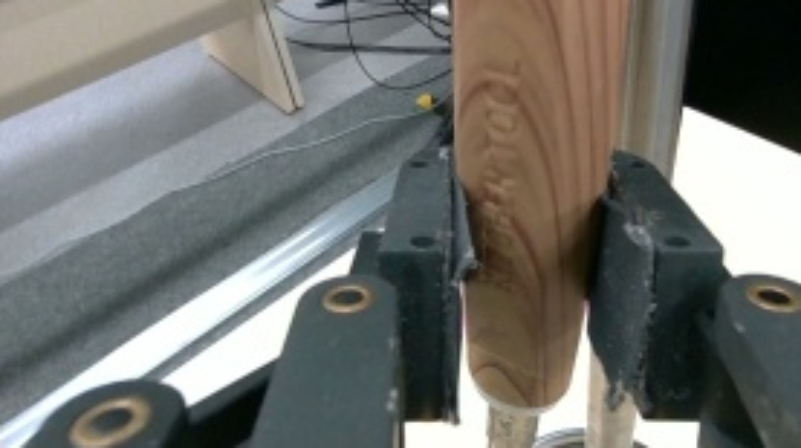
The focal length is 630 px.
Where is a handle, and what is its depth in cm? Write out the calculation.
Position in the image: (539, 96)
Opposite edges: (456, 105), (621, 110)
Size in pixels = √((621 - 456)² + (110 - 105)²) = 165 px
Real size ≈ 2.5 cm
Distance = focal length · real size / size in pixels = 630 · 2.5 / 165 = 9.5 cm
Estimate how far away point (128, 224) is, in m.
1.59
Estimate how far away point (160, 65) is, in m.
2.21
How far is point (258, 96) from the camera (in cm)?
202.1
